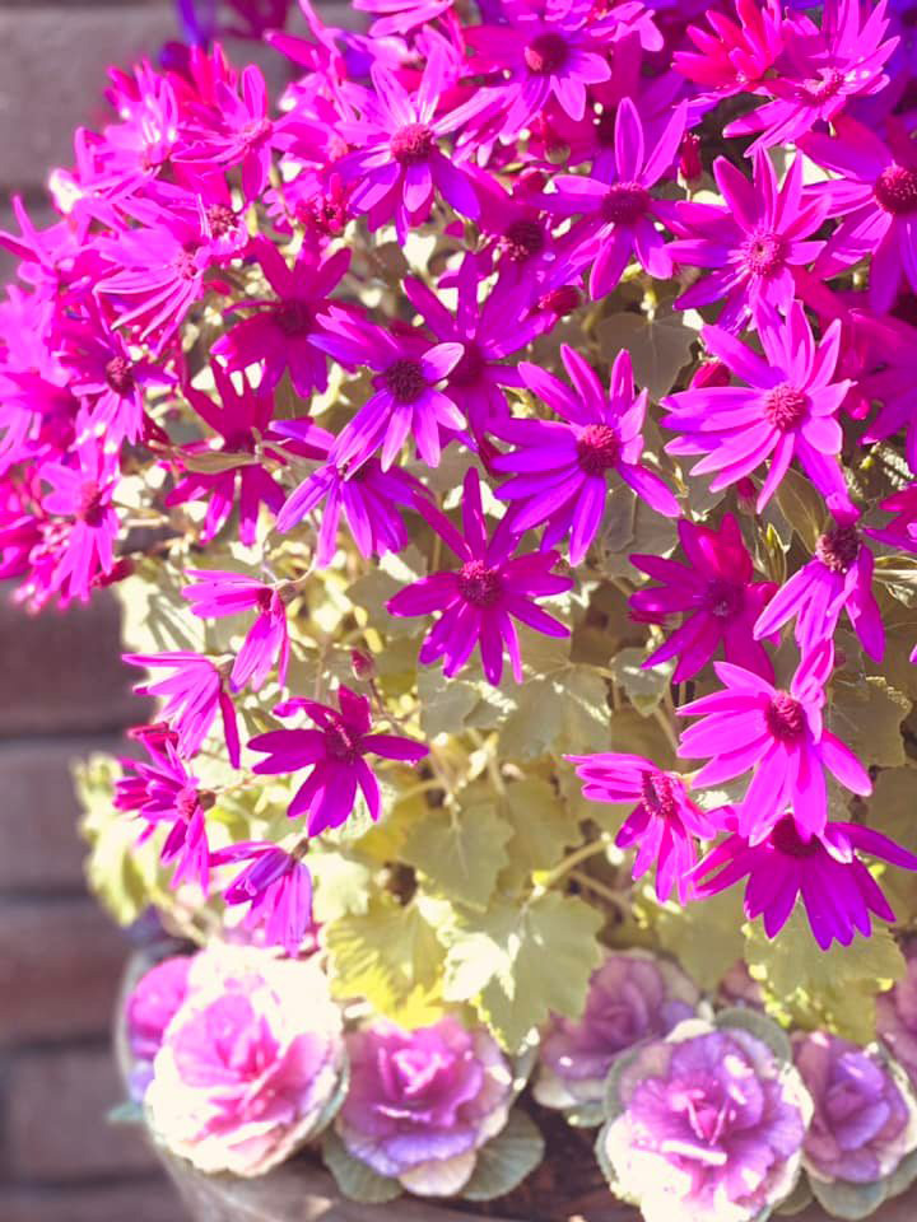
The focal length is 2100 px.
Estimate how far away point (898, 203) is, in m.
0.494
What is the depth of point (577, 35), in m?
0.520
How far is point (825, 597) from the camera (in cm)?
48.3
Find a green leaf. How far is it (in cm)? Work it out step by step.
Pixel: (522, 962)
Edges: (445, 994), (600, 927)
Size in pixels = √((600 − 445)² + (994 − 927)²) = 169 px
Real size ≈ 4.8 cm
Distance from the camera = focal length × real size / size in pixels = 2100 × 4.8 / 169 = 59.6 cm
